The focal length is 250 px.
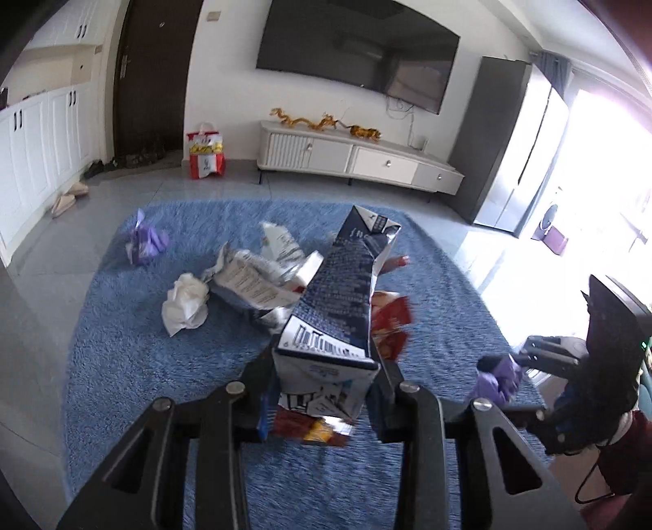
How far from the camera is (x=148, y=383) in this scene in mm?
182

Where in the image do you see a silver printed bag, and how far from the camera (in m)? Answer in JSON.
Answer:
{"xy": [252, 285], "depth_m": 0.268}

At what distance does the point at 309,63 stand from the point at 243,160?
0.895m

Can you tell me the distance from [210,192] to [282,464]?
1579mm

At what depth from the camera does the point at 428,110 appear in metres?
1.662

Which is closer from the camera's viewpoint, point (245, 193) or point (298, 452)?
point (298, 452)

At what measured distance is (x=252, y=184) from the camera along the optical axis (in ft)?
5.197

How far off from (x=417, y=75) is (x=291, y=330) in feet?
7.328

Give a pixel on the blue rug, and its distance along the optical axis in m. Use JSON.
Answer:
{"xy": [134, 367], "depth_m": 0.187}

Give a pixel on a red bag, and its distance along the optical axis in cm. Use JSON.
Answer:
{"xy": [205, 157], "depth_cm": 142.8}

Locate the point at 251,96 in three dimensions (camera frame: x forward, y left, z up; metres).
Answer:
(1.380, 0.501, 1.251)

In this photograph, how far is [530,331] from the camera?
1.079 metres

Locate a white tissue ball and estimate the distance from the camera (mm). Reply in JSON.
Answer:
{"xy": [185, 303], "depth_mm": 239}

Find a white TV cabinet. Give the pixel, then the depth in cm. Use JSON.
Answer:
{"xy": [354, 159], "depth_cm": 164.9}

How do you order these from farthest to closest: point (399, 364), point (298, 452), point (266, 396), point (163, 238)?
point (163, 238), point (399, 364), point (298, 452), point (266, 396)

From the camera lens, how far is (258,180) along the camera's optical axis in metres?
1.634

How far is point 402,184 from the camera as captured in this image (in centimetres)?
188.4

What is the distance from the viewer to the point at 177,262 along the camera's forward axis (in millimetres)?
302

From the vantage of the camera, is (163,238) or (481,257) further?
(481,257)

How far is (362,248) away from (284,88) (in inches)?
71.52

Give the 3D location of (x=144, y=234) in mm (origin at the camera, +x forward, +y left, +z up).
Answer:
(273, 241, 55)

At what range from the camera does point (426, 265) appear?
0.419 metres
